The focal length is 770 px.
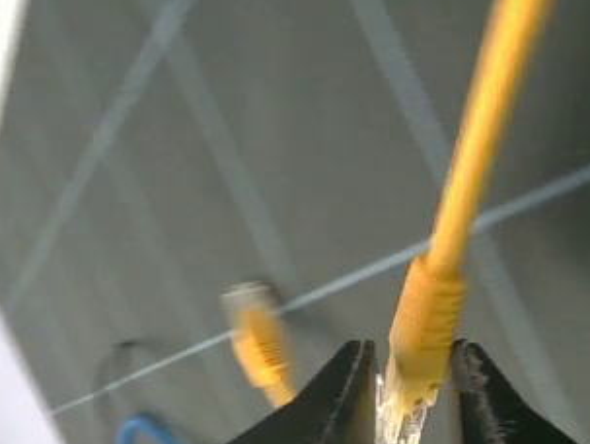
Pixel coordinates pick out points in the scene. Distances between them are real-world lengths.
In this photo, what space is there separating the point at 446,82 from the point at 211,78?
119mm

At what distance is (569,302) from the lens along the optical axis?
168mm

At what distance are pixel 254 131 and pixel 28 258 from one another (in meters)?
0.425

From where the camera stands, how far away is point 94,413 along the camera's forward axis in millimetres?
656

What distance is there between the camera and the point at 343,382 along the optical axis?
11.6cm

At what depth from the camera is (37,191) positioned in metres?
0.532

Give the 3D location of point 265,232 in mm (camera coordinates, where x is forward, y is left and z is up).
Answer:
(284, 10, -4)

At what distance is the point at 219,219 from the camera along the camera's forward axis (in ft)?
1.032

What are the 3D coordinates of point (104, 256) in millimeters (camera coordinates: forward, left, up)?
(464, 108, -20)

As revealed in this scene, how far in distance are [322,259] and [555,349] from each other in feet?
0.321

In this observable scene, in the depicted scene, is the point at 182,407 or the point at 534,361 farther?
the point at 182,407

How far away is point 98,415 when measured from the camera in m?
0.646

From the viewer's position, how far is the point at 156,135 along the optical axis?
0.336 metres

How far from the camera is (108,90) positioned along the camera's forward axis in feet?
1.195

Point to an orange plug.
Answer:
[421, 320]

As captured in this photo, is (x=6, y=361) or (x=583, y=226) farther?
(x=6, y=361)

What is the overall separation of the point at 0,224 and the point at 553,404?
0.578 metres

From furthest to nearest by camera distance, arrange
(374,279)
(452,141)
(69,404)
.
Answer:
(69,404) → (374,279) → (452,141)
